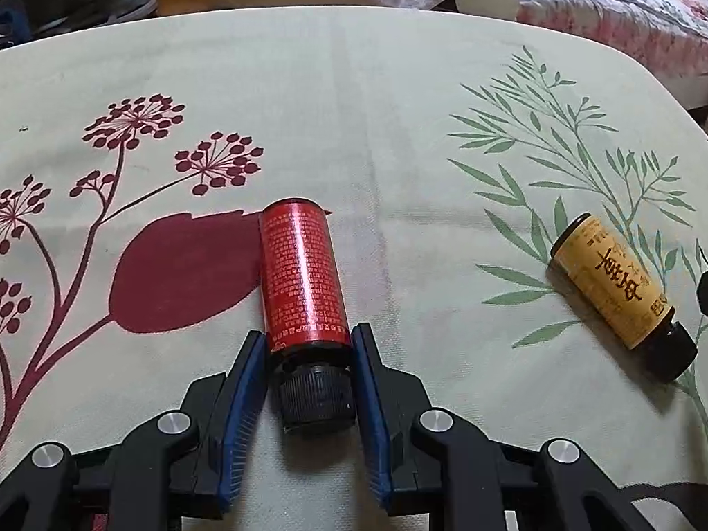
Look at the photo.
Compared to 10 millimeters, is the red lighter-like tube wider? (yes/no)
yes
